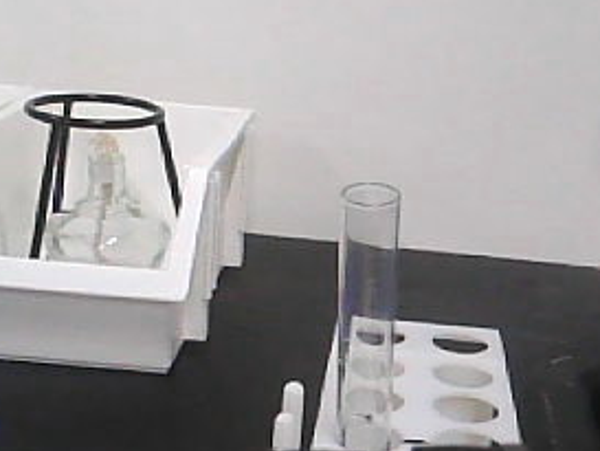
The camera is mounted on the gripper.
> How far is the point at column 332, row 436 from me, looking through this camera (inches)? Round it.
I'd say 15 in.
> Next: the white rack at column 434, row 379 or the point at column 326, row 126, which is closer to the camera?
Should be the white rack at column 434, row 379.
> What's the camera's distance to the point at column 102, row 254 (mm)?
666 mm or so.
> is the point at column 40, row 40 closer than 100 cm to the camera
Yes.
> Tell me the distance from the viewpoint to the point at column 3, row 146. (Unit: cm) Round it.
About 70 cm.
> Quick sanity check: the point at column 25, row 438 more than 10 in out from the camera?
Yes.
